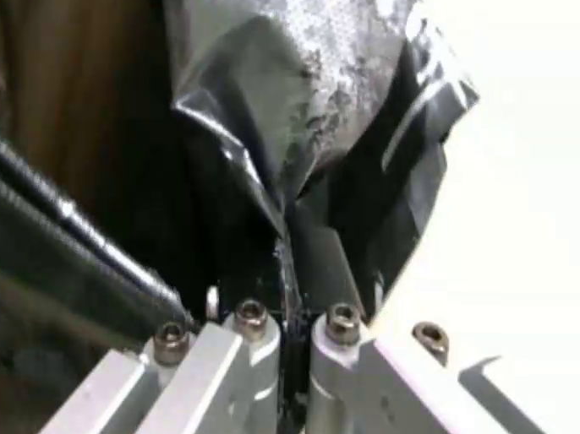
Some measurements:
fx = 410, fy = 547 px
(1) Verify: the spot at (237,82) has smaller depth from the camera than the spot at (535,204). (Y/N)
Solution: Y
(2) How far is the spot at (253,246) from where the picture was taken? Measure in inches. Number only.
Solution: 4.5
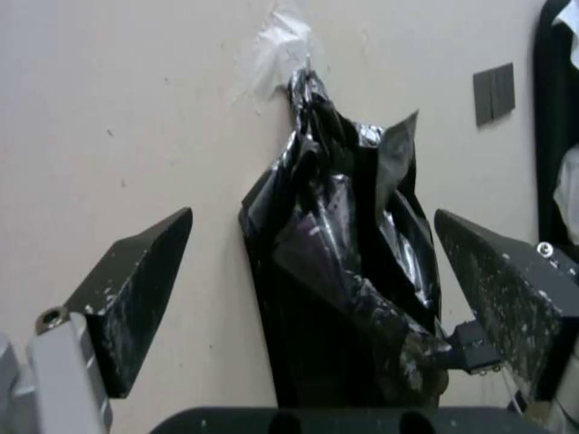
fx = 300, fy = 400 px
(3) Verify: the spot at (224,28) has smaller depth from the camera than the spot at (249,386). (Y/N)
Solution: Y
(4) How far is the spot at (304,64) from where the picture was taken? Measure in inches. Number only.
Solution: 14.5
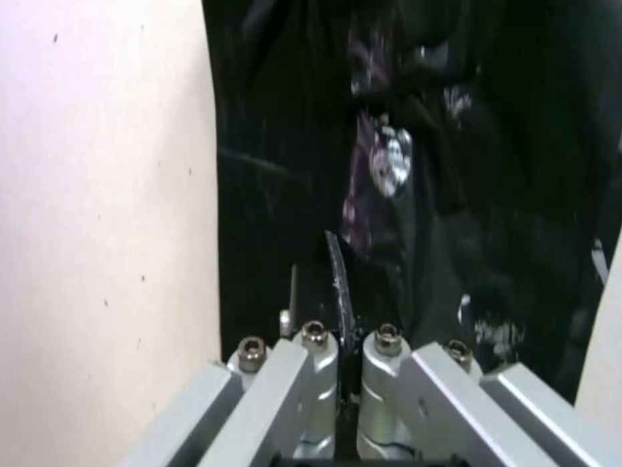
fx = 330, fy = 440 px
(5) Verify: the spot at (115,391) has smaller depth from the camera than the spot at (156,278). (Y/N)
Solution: N
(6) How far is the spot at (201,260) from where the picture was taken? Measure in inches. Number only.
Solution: 13.0
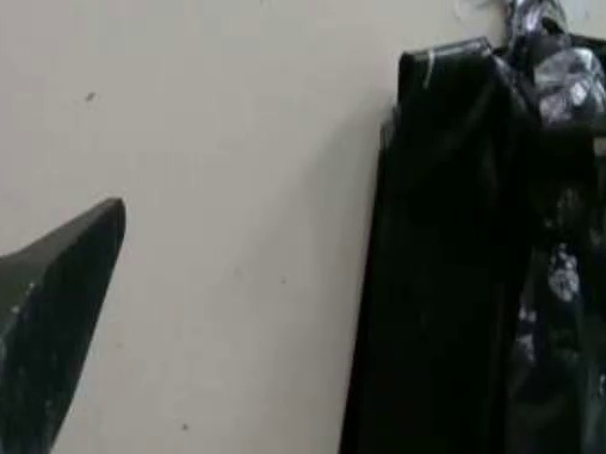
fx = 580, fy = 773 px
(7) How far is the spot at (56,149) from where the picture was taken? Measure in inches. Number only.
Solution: 17.4
